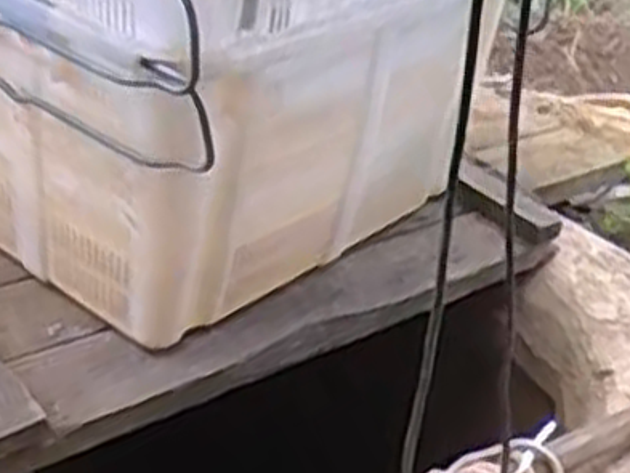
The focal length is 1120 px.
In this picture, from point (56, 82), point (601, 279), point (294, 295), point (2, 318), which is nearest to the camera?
point (56, 82)

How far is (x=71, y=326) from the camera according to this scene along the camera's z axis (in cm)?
125.2

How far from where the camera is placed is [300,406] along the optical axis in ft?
4.184

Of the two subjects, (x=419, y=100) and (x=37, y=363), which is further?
(x=419, y=100)

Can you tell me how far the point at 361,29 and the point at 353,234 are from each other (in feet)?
1.036

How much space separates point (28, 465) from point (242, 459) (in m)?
0.251

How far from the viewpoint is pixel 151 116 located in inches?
40.47

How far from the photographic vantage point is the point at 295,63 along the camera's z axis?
1127mm

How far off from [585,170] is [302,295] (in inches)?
25.24

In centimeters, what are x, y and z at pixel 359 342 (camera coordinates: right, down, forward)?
(5.3, 12.5, 134.3)

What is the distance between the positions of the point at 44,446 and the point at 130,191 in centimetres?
26.5

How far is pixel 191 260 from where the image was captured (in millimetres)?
1156

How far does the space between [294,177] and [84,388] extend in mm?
338

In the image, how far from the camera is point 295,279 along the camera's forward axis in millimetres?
1383

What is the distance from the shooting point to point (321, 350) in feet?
4.341

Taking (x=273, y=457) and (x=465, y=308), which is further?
(x=465, y=308)

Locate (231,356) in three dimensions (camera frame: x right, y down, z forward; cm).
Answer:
(-9.4, 13.5, 126.4)

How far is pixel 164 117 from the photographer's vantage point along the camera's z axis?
1.019m

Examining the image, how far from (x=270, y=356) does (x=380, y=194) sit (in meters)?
0.273

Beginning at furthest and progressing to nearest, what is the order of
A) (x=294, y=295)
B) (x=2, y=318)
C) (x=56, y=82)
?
(x=294, y=295), (x=2, y=318), (x=56, y=82)

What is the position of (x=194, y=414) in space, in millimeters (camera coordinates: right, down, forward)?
(-130, 192, 1217)

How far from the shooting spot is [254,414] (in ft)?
4.110

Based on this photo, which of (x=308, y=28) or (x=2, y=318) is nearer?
(x=308, y=28)
